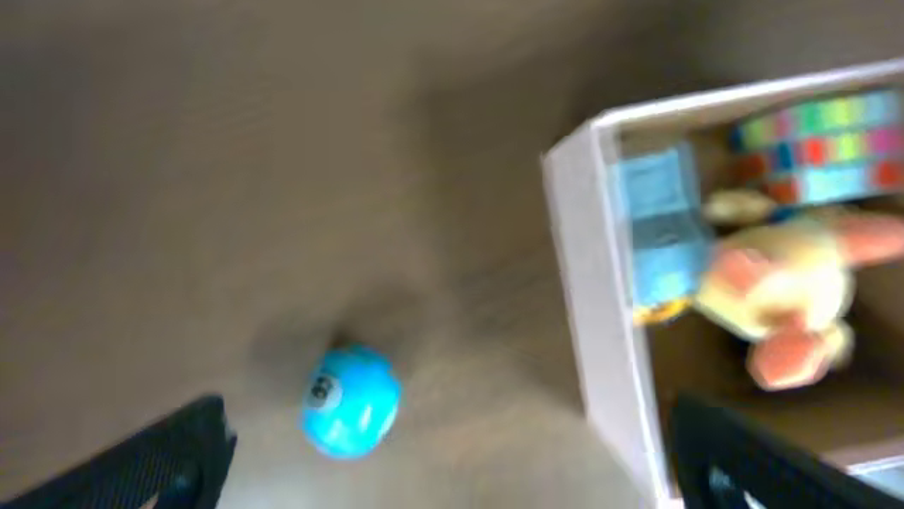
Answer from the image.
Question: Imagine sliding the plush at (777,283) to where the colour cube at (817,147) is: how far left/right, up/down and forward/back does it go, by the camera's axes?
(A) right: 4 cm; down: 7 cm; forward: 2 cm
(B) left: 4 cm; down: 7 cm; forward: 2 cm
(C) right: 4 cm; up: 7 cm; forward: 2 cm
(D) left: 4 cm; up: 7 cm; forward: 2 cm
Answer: (C) right: 4 cm; up: 7 cm; forward: 2 cm

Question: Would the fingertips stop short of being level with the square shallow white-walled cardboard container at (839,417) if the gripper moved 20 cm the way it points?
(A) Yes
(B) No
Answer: (B) No

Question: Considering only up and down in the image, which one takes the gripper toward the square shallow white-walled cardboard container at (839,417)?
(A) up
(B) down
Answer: (B) down

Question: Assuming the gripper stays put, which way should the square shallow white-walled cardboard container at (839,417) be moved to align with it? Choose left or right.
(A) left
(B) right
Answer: (A) left

